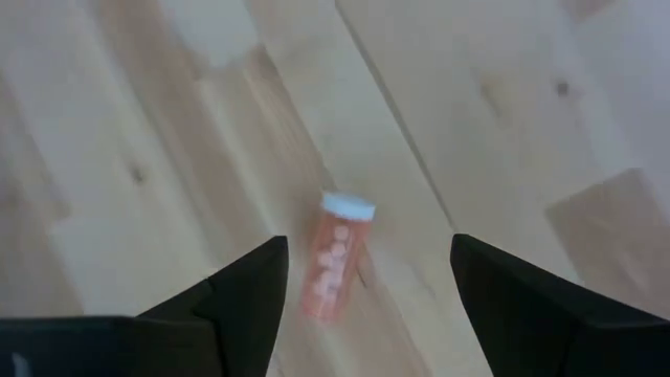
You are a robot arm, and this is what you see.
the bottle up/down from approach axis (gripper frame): Down 4 cm.
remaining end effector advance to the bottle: 7 cm.
